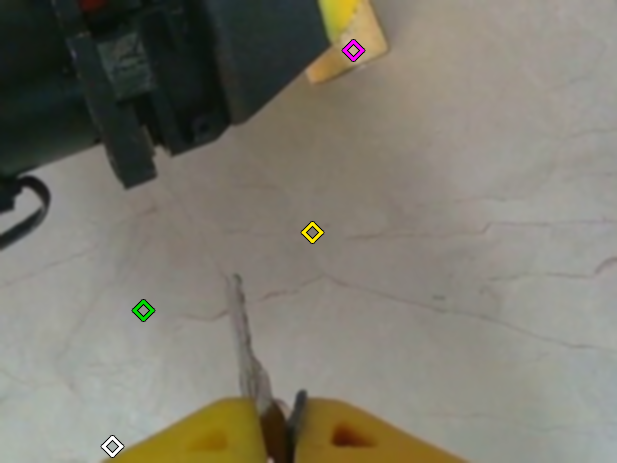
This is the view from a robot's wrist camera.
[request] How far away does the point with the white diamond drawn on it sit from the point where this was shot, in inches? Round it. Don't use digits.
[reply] Twelve inches.
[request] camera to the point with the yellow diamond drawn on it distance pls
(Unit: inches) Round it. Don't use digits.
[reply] Eleven inches.
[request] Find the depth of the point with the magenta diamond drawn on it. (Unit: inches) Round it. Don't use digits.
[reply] Ten inches.
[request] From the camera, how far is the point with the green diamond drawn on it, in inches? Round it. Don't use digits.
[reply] Twelve inches.
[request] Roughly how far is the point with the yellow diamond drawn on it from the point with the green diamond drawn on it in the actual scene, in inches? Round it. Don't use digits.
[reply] Three inches.
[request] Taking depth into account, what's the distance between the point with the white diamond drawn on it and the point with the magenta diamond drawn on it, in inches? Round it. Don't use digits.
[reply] Eight inches.
